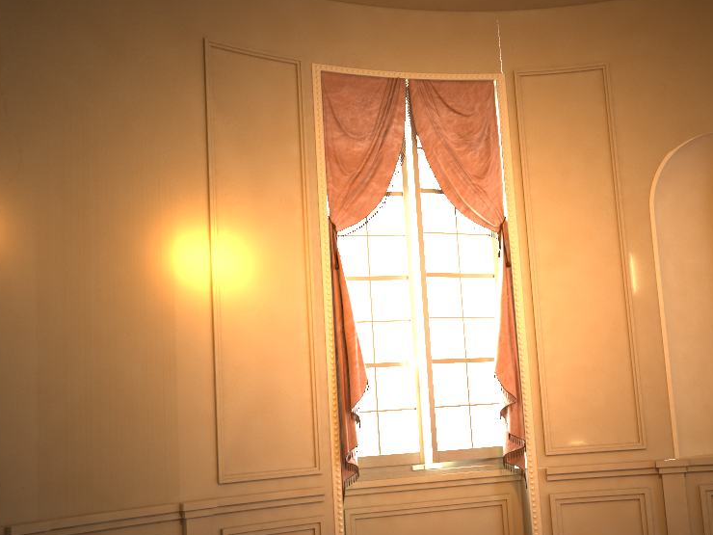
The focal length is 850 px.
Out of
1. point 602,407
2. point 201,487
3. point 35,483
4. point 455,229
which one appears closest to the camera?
point 35,483

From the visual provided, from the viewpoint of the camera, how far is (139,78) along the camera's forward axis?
17.5 ft

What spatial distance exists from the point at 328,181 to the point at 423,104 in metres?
0.95

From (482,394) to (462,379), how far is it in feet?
0.61

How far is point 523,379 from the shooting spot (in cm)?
589

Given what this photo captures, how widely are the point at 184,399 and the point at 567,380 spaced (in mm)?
2596

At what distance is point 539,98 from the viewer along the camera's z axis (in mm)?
6272

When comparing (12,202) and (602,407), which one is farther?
(602,407)

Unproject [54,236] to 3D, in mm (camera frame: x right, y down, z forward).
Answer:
(-1594, -159, 4736)

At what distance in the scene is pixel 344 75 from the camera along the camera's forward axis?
20.2 feet

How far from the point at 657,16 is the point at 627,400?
9.21 ft

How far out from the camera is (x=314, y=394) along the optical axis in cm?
557

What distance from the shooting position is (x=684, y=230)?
620 centimetres

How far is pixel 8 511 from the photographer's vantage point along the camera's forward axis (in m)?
4.26

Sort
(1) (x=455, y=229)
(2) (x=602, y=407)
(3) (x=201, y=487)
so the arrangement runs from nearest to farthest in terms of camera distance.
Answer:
(3) (x=201, y=487)
(2) (x=602, y=407)
(1) (x=455, y=229)

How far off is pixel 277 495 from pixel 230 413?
0.59m

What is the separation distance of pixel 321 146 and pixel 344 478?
2255mm

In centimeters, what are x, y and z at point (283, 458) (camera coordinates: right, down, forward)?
(-46, 120, 541)

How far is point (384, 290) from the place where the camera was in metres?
6.12

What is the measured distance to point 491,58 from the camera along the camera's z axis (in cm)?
635

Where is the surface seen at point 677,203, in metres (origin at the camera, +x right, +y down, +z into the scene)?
(2.40, -0.48, 6.21)

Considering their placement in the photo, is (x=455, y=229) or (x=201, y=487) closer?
(x=201, y=487)
